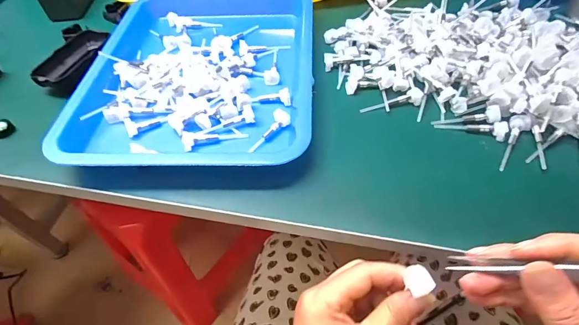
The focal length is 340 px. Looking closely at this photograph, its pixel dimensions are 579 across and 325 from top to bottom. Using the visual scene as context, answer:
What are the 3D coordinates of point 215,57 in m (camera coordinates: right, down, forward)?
(-0.094, -0.133, 0.436)

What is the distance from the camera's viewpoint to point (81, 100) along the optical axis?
381 millimetres

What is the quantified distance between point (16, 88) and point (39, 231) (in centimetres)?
76.6

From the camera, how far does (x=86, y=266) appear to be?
1171 millimetres

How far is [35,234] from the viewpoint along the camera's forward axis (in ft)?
3.432

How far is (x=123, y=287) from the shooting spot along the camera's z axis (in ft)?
3.405

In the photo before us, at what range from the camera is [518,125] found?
0.345 meters

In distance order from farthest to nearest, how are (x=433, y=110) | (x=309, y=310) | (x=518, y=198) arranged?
(x=433, y=110) → (x=518, y=198) → (x=309, y=310)

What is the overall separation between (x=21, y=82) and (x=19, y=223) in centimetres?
72.8

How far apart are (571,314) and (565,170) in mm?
198

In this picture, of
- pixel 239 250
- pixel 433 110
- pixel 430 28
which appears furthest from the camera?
pixel 239 250

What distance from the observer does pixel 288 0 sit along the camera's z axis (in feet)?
1.645

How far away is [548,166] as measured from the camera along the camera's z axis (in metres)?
0.322

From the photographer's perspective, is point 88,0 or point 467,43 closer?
point 467,43

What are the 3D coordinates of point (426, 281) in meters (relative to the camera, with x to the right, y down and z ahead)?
(0.092, 0.079, 0.230)

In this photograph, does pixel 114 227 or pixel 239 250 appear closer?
pixel 114 227

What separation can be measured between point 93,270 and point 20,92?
35.62 inches

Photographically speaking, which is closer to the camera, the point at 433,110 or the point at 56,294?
the point at 433,110

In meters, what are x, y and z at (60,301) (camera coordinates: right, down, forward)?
(-0.759, 0.461, 1.138)

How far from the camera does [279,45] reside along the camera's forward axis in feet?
1.520

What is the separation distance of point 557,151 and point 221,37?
0.402m

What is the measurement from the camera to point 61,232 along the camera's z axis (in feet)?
3.649

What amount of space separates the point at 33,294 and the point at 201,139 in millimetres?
1128
